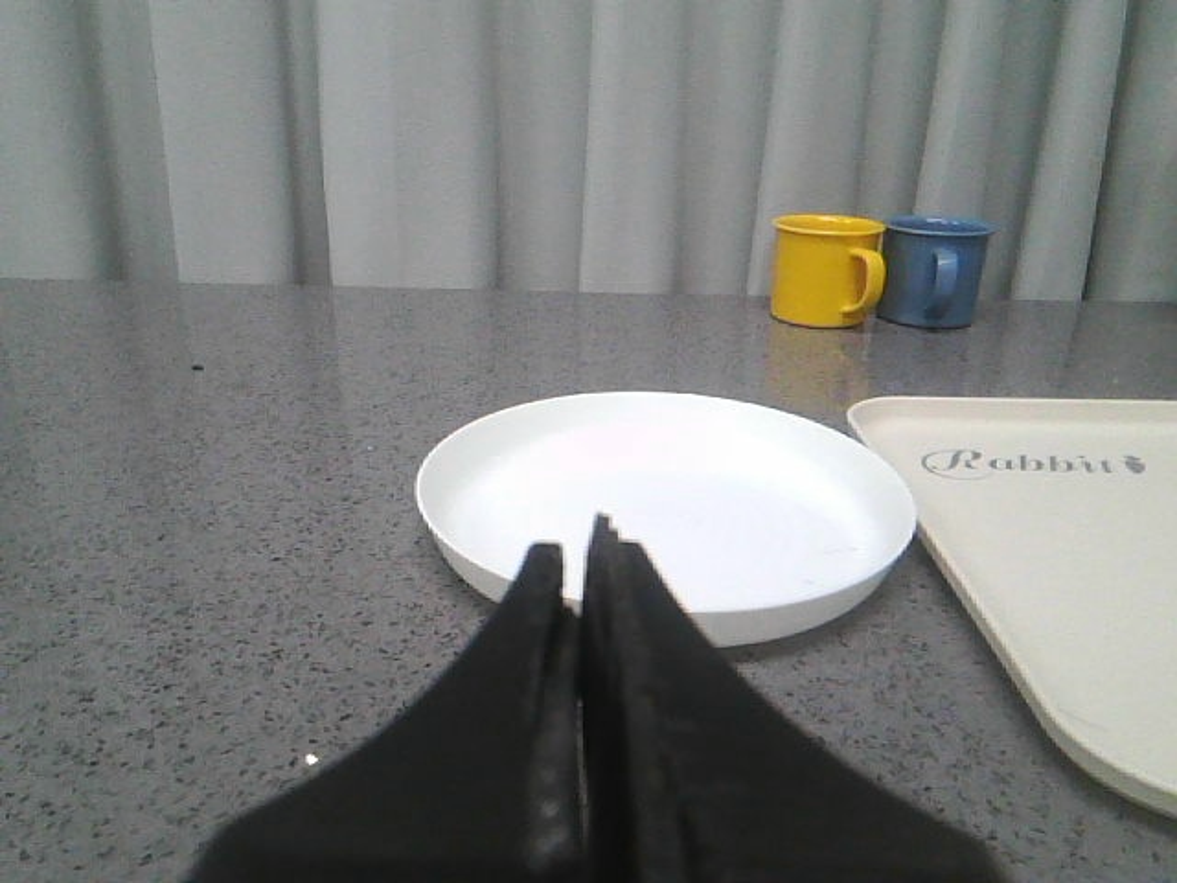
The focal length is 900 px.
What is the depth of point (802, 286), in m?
0.631
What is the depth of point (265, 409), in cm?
46.4
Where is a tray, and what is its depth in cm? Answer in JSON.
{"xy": [1043, 495], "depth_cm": 37.4}
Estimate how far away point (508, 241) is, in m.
0.724
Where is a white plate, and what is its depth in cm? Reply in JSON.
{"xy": [769, 519], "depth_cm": 35.7}
